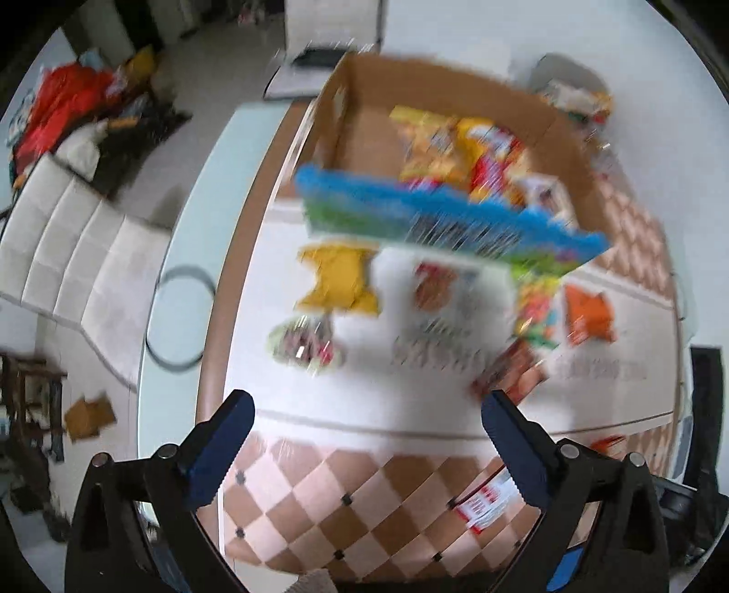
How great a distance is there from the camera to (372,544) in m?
0.238

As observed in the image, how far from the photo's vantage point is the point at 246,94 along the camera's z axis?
1280 millimetres

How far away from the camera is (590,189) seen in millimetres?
246

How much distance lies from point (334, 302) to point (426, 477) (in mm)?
212

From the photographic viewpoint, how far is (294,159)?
0.334 metres

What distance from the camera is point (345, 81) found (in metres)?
0.276

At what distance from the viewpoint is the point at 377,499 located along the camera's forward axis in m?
0.252

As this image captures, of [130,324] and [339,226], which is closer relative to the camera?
[339,226]

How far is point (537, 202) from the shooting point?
0.877ft

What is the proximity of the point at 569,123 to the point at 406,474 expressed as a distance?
0.513 meters

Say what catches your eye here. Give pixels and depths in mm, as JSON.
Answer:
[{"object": "desk", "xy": [410, 479], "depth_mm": 259}, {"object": "brown cardboard box", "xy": [360, 114], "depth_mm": 349}]

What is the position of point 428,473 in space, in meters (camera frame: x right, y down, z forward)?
(0.066, 0.176, 0.261)

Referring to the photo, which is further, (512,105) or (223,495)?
(512,105)

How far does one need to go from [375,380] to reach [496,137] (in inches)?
14.45

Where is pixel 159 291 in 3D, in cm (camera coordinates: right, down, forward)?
(-27.0, -2.5, 29.0)

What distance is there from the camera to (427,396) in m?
0.279

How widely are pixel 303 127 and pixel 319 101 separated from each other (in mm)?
148

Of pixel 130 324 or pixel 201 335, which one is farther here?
pixel 130 324
